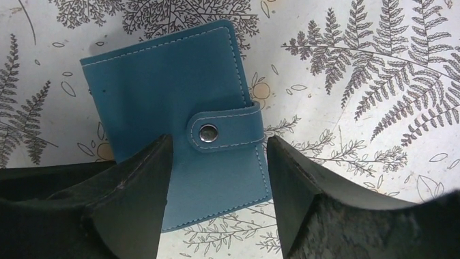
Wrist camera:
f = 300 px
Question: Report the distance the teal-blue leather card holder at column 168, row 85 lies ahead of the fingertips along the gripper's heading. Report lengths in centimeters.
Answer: 2

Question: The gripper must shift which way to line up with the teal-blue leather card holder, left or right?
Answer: left

